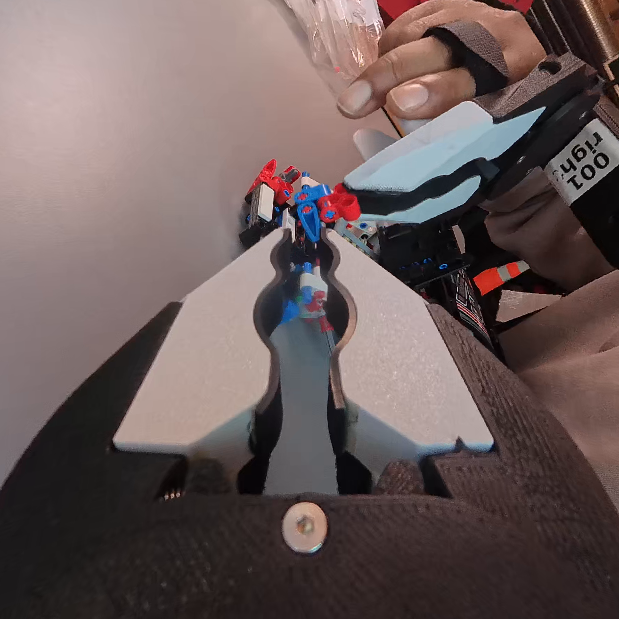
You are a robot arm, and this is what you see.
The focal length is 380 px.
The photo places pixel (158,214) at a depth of 18 cm.
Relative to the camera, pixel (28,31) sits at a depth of 16 cm.
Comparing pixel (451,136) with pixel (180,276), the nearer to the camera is pixel (451,136).
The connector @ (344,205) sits 15 cm from the camera.
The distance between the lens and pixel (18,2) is 16 cm.
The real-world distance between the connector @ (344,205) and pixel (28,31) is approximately 17 cm.
